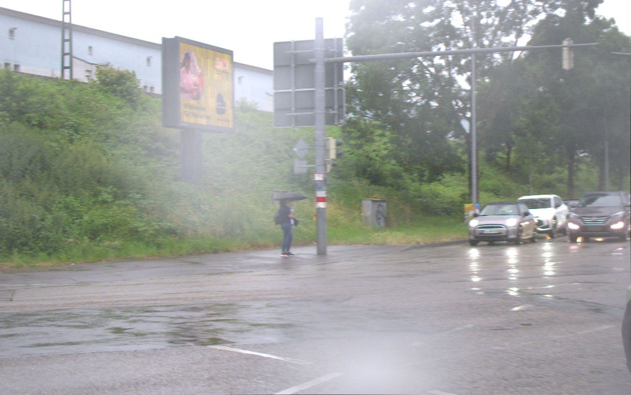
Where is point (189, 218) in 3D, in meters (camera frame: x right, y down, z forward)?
(-3.42, 0.67, 31.15)

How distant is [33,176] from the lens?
30.8 meters

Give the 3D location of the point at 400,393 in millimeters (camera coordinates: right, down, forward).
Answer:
(618, 1408, 8006)

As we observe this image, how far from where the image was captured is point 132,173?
32155 mm

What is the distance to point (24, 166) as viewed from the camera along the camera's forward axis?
96.4 feet

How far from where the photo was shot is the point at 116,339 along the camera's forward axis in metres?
10.9

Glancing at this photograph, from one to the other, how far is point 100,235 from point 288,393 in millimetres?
21520

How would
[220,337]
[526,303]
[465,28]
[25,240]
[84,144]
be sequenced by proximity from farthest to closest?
[465,28], [84,144], [25,240], [526,303], [220,337]

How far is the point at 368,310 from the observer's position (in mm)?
13211

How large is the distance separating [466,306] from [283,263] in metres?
14.3

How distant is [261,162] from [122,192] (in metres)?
14.1

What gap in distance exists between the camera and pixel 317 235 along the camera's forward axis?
35.3 m

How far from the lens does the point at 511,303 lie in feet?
45.1

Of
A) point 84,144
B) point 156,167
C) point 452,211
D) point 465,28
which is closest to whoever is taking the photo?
point 84,144

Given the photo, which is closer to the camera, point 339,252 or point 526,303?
point 526,303

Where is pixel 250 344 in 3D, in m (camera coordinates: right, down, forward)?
(-0.58, 1.39, 10.44)

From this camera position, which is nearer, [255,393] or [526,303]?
[255,393]

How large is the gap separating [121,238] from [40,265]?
3257mm

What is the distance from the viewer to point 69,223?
2850cm

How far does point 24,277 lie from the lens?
23.7 meters

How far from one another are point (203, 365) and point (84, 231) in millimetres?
19953

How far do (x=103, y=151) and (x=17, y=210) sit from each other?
5509 millimetres

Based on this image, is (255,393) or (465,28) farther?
(465,28)
